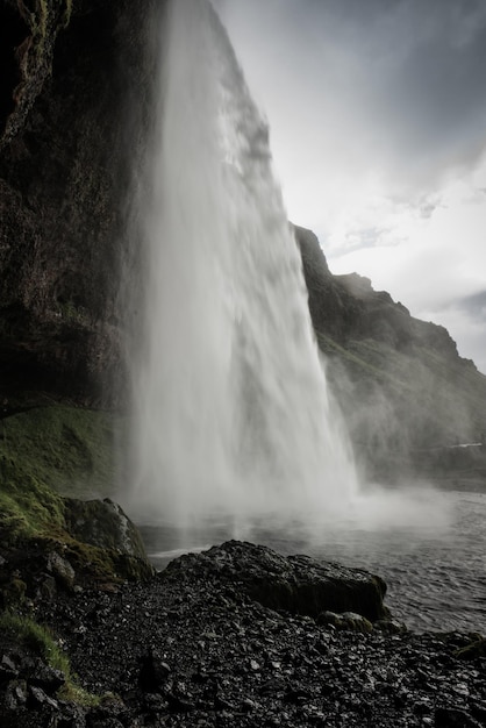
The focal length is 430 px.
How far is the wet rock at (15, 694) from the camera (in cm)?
502.0
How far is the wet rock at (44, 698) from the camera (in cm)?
507.4
